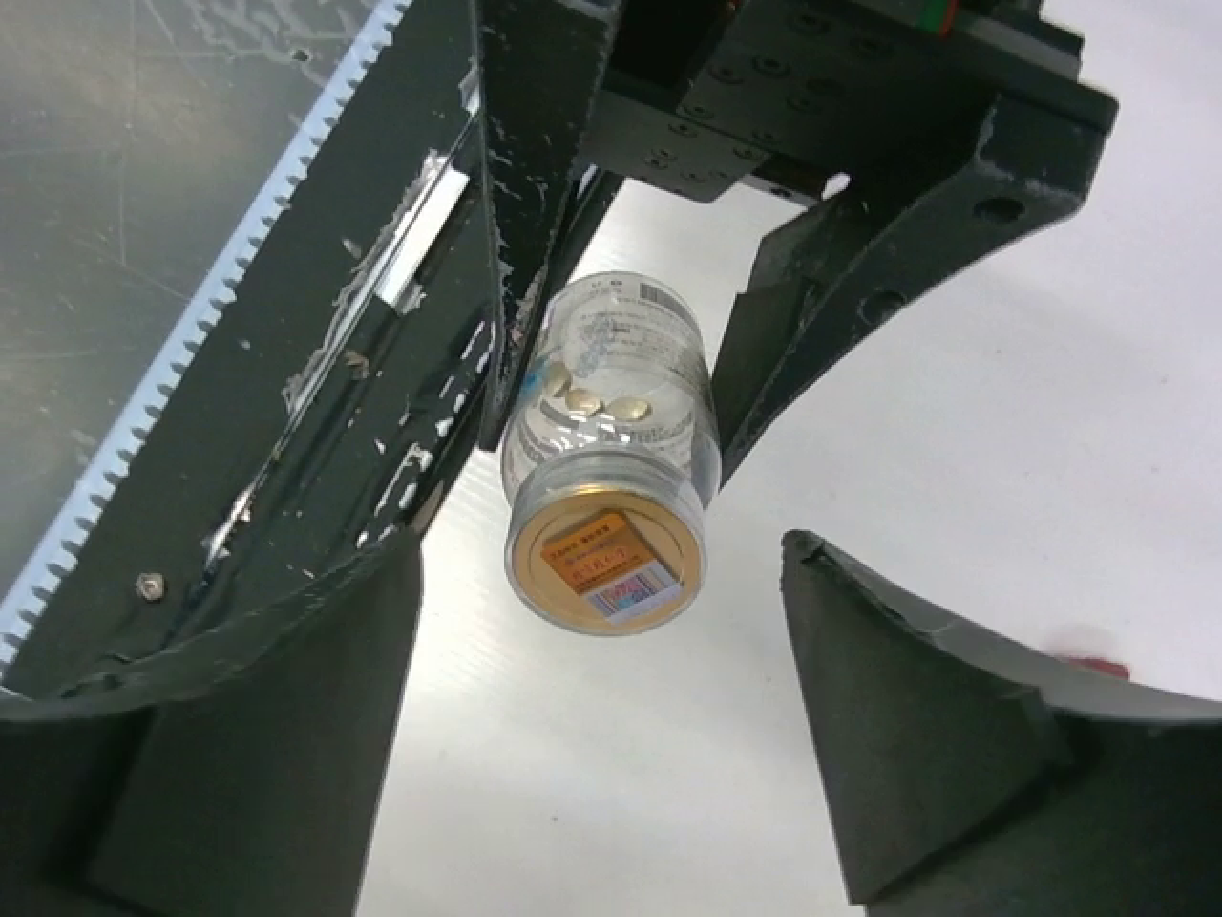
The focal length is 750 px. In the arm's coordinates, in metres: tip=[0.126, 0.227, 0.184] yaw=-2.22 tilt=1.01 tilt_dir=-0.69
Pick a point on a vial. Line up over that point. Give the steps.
Vial: at (608, 449)
Where the gripper would land: (601, 545)
Offset right in the picture ≈ 0.001 m
Offset up in the picture ≈ 0.018 m
Picture right, in the arm's axes = (cos(yaw), sin(yaw)) = (cos(-2.22), sin(-2.22)) = (-0.605, -0.797)
Picture up, in the arm's axes = (-sin(yaw), cos(yaw)) = (0.797, -0.605)
Move = offset right × picture right + offset up × picture up = 0.001 × (-0.605, -0.797) + 0.018 × (0.797, -0.605) = (0.014, -0.012) m
New position = tip + move = (0.126, 0.227) + (0.014, -0.012) = (0.140, 0.215) m
Distance to move = √(0.014² + (-0.012)²) = 0.018 m
Already lined up (within 0.02 m)? 0.018 < 0.02, so yes
